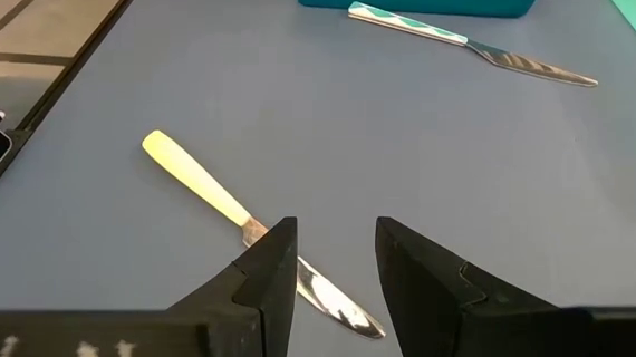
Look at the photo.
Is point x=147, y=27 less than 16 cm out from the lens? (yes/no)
no
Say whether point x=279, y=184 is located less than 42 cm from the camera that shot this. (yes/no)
yes
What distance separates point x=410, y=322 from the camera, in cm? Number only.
8.4
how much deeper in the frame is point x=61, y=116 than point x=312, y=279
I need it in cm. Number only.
8.8
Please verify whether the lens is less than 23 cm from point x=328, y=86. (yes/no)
no
